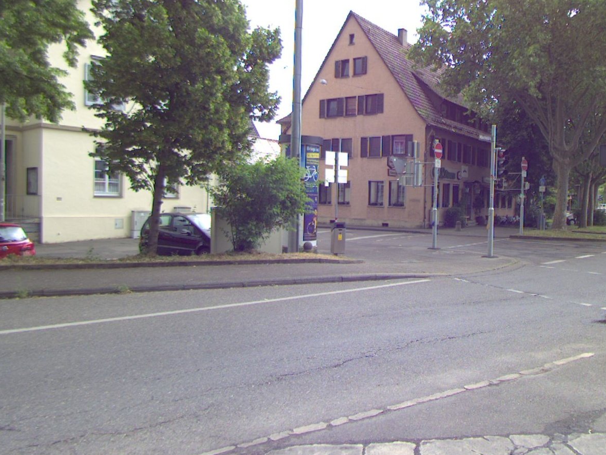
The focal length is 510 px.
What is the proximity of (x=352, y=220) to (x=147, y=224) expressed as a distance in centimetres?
2395

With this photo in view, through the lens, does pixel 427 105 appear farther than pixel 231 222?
Yes

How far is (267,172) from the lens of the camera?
1220cm

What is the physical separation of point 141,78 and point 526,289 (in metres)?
8.68

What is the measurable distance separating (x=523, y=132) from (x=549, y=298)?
1285 inches

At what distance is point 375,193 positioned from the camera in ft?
112

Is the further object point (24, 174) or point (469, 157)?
point (469, 157)

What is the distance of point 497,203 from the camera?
1681 inches

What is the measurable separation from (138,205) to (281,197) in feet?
45.2

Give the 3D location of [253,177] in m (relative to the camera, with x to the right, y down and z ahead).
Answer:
(-1.11, -1.11, 12.00)

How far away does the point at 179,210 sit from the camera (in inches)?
1010

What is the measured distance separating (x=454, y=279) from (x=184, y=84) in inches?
255

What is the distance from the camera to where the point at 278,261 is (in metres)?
11.3

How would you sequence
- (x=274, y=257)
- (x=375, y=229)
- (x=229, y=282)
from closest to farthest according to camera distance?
(x=229, y=282)
(x=274, y=257)
(x=375, y=229)

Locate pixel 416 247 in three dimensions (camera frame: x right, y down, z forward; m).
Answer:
(4.07, 0.70, 17.72)

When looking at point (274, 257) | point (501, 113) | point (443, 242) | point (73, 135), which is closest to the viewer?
point (274, 257)

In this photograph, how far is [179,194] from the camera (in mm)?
25880

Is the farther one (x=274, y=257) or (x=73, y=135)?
(x=73, y=135)

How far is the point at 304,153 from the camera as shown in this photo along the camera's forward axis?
59.9 feet

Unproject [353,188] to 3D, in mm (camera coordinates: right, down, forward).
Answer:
(3592, -2643, 35031)

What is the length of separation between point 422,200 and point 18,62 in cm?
2338

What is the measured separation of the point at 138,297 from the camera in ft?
26.3

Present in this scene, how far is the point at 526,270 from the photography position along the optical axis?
11.6m
